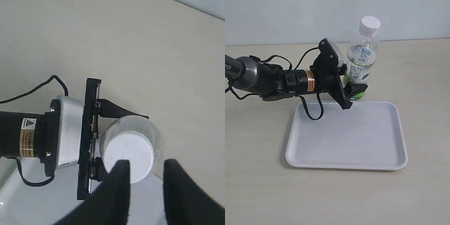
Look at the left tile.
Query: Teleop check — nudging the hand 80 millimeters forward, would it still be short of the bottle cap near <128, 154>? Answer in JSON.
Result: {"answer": false}
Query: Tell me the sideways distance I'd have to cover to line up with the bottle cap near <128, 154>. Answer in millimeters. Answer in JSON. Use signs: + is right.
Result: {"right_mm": -13}
